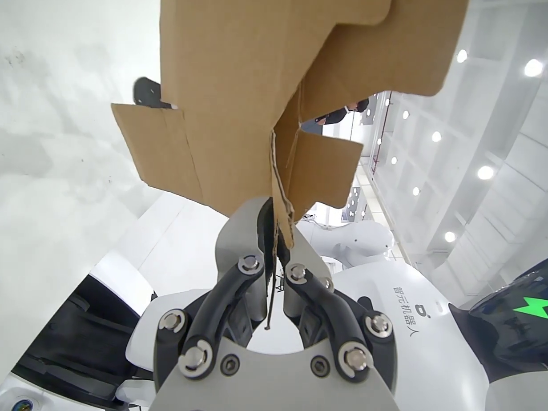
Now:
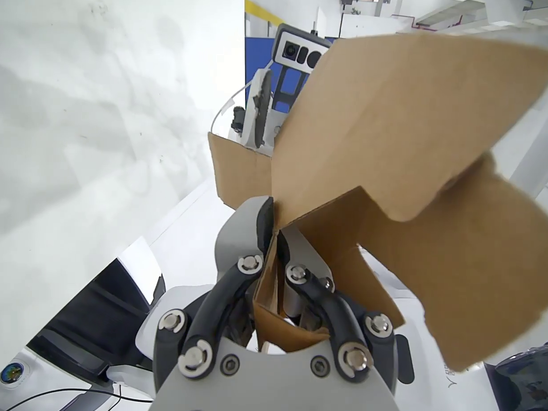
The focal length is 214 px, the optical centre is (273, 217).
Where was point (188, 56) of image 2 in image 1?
[117, 78]
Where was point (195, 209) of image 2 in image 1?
[181, 223]
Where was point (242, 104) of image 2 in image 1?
hidden
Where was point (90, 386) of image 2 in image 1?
[103, 410]
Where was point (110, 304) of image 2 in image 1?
[106, 330]
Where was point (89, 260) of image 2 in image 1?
[57, 284]
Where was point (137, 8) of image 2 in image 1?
[53, 48]
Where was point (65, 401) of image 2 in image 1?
out of view
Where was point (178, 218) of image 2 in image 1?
[164, 235]
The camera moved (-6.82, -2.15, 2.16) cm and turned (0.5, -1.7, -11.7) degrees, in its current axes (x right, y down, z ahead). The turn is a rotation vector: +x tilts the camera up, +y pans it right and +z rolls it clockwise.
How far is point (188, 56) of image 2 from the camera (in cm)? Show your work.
Same point in image 1: (117, 78)
Lens distortion: too large to triangulate
Depth ≈ 34.8 cm
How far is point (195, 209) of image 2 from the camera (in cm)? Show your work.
Same point in image 1: (181, 223)
Lens distortion: small
Corrected for the turn = (181, 223) rotated by (-0.5, 1.7, 11.7) degrees = (189, 207)
Disparity in x = 189 - 195 = -6 px, too small to triangulate
Depth ≈ 173.6 cm
